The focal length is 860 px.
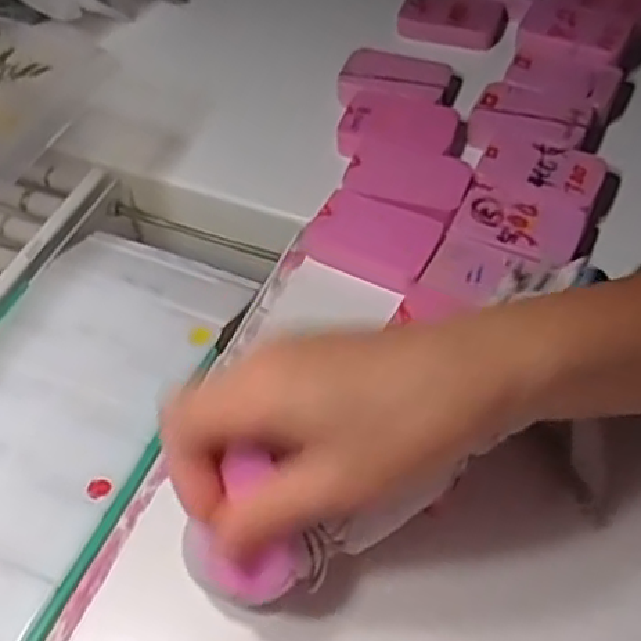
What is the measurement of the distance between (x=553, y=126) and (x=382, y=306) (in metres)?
0.163

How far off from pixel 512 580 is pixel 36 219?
1.120 ft

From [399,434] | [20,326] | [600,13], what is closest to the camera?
[399,434]

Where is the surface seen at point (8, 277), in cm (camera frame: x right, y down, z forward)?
(-17.7, -2.5, 48.9)

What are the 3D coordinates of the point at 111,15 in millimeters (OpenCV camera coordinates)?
(-156, -228, 640)

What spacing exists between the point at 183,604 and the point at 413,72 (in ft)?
1.207

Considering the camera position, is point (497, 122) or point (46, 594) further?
point (497, 122)

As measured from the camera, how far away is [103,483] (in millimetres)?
401

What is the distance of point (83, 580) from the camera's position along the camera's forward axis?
0.384m

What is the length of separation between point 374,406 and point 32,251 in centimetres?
28.3

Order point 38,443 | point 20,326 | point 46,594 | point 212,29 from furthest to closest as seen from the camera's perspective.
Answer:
point 212,29 → point 20,326 → point 38,443 → point 46,594

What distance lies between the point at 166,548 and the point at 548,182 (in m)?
0.293

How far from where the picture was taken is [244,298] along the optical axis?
48.3 cm

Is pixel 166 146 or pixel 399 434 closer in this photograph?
pixel 399 434

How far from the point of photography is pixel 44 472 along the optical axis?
40.6 cm

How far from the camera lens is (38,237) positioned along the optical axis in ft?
1.652

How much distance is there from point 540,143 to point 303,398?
29.0 centimetres

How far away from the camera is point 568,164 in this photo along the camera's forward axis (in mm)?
507

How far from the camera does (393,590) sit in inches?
14.67

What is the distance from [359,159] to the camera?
518 mm

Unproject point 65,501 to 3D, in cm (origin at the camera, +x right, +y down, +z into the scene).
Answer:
(-11.7, 8.3, 39.7)

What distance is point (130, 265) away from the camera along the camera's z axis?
1.618ft

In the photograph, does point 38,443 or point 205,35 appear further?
point 205,35
